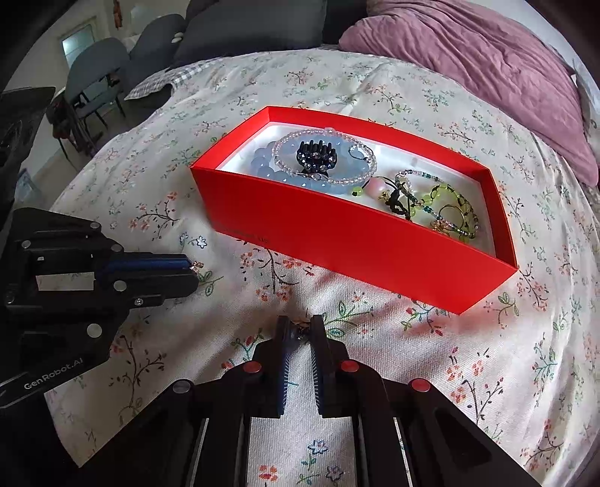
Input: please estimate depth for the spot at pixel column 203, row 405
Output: 6.3 centimeters.
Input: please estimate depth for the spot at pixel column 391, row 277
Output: 11.9 centimeters.
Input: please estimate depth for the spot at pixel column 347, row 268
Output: 12.9 centimeters.
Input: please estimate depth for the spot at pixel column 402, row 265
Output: 10.7 centimeters.
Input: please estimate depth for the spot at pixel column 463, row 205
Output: 11.6 centimeters.
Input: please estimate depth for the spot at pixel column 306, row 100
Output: 25.2 centimeters.
